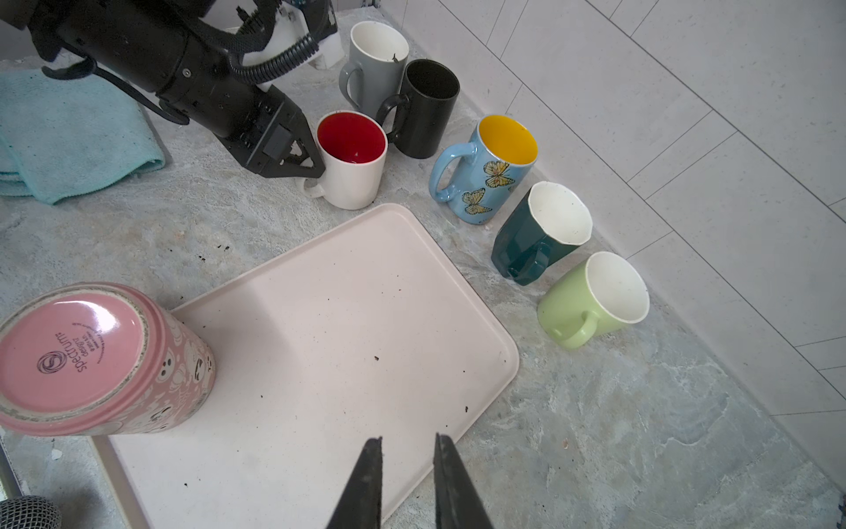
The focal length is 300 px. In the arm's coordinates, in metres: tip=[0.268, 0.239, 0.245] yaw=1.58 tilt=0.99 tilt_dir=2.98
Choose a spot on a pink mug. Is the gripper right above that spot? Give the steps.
Pink mug: at (91, 362)
Spot straight below the gripper: (346, 459)
Error right in the image ≈ -0.164 m
Error up in the image ≈ 0.049 m
Image right, in the arm's axes = (cos(yaw), sin(yaw)) = (cos(1.58), sin(1.58)) = (-0.009, 1.000)
Image up, in the arm's axes = (-sin(yaw), cos(yaw)) = (-1.000, -0.009)
Move = error right × image right + error up × image up = -0.164 × (-0.009, 1.000) + 0.049 × (-1.000, -0.009) = (-0.048, -0.164) m
Target = tip + move = (0.268, 0.239) + (-0.048, -0.164) = (0.220, 0.075) m
Distance to move = √((-0.048)² + (-0.164)²) = 0.171 m
Lined up (within 0.02 m)? 0.171 ≥ 0.02, so no
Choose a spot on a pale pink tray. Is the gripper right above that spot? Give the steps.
Pale pink tray: at (343, 343)
Spot straight below the gripper: (346, 459)
Error right in the image ≈ -0.014 m
Error up in the image ≈ 0.105 m
Image right, in the arm's axes = (cos(yaw), sin(yaw)) = (cos(1.58), sin(1.58)) = (-0.009, 1.000)
Image up, in the arm's axes = (-sin(yaw), cos(yaw)) = (-1.000, -0.009)
Move = error right × image right + error up × image up = -0.014 × (-0.009, 1.000) + 0.105 × (-1.000, -0.009) = (-0.105, -0.015) m
Target = tip + move = (0.268, 0.239) + (-0.105, -0.015) = (0.163, 0.224) m
Distance to move = √((-0.105)² + (-0.015)²) = 0.106 m
Lined up (within 0.02 m)? 0.106 ≥ 0.02, so no
